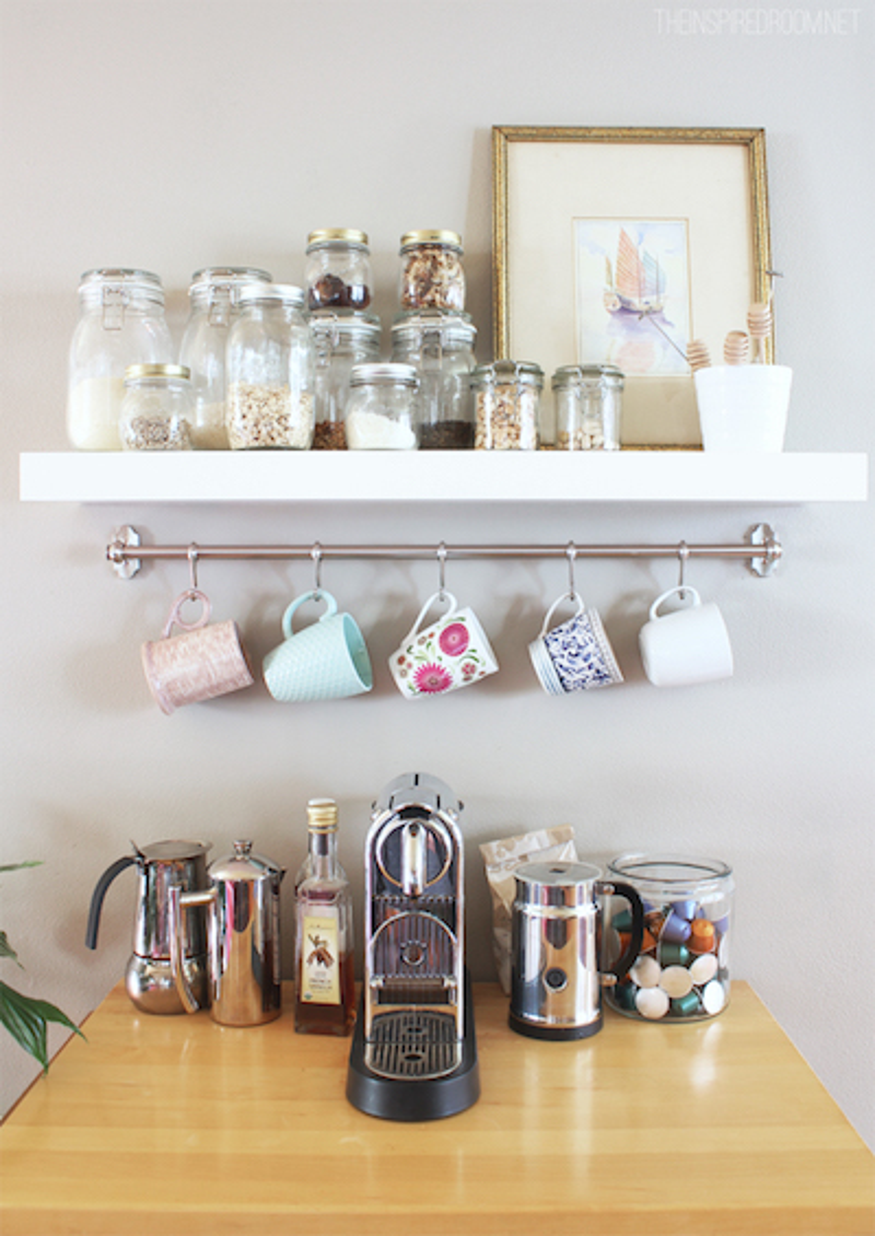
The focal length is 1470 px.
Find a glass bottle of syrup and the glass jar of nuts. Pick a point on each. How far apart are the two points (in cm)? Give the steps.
Glass bottle of syrup: pixel (322, 930), depth ≈ 148.5 cm
Glass jar of nuts: pixel (270, 370), depth ≈ 143.8 cm
Offset across the image ≈ 56.0 cm
Depth offset = 148.5 - 143.8 = 4.7 cm
Total distance = √(offset across the image² + depth offset²) = √(56.0² + 4.7²) = 56.2 cm
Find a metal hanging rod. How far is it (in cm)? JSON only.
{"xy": [751, 550], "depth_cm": 160.8}
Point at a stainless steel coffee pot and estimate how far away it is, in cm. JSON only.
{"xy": [235, 939], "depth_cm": 149.1}
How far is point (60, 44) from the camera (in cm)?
160.0
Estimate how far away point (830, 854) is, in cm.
165.1
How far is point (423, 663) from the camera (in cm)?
154.1
